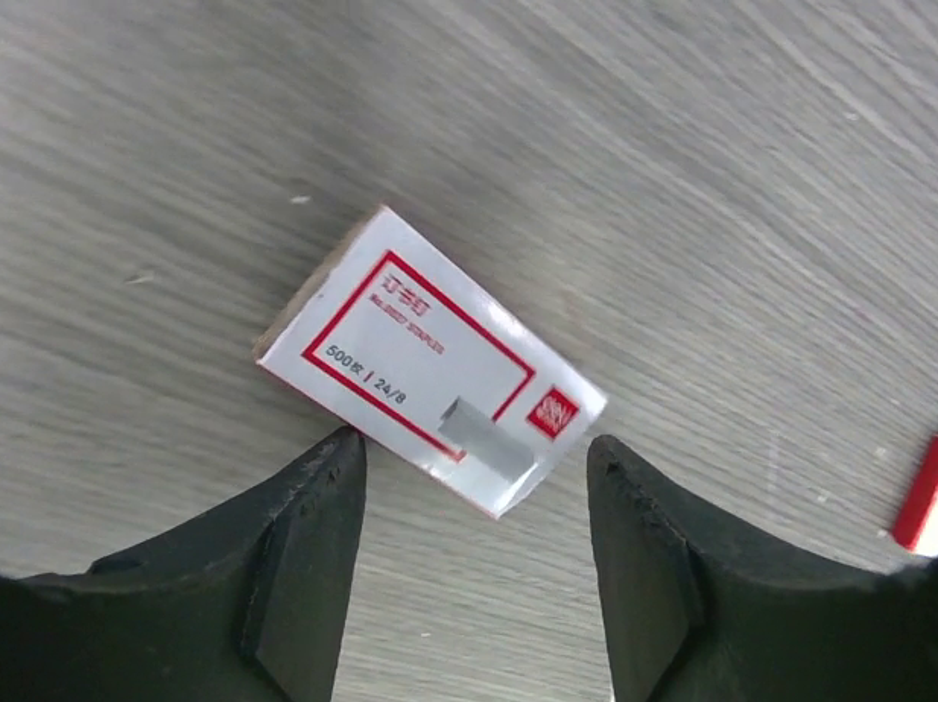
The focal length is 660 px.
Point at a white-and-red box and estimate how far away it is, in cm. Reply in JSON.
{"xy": [394, 342], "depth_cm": 12.9}
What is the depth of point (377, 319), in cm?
12.7
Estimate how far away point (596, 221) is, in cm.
14.6
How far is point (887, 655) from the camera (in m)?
0.044
